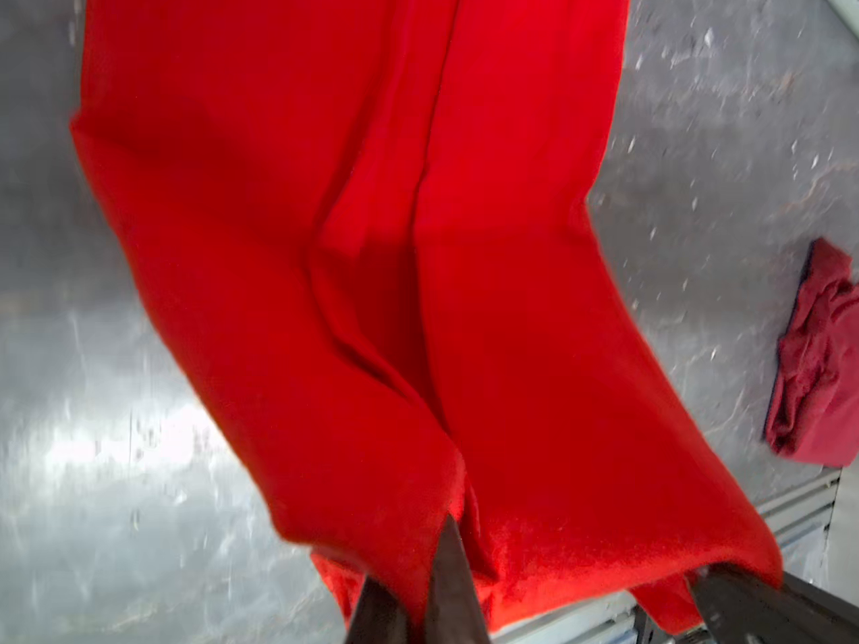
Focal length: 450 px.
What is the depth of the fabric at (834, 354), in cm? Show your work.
Actual span ≈ 16.7 cm
Edges: (800, 460), (857, 283)
Span in pixels = √((857 - 800)² + (460 - 283)²) = 186 px
Distance = focal length · actual span / span in pixels = 450 · 16.7 / 186 = 40.4 cm
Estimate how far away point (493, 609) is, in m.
0.12
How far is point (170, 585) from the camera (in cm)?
18.6
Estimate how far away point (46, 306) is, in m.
0.15
